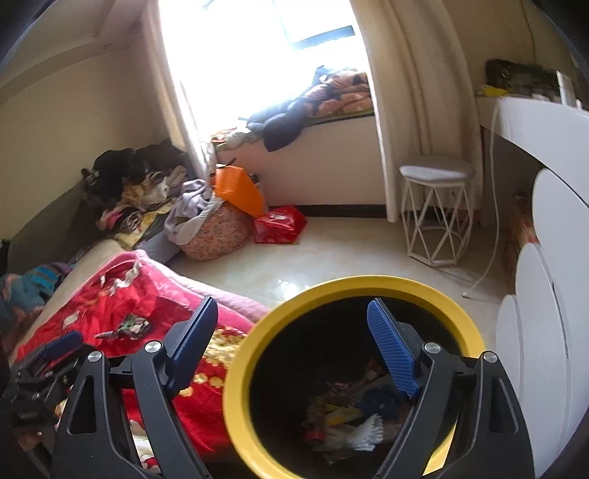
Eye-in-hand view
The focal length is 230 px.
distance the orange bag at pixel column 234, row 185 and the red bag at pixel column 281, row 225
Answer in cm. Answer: 41.6 cm.
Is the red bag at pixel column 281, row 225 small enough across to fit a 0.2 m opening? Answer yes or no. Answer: No.
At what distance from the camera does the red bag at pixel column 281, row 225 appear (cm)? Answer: 146.9 cm.
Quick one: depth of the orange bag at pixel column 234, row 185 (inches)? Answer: 57.1 in.
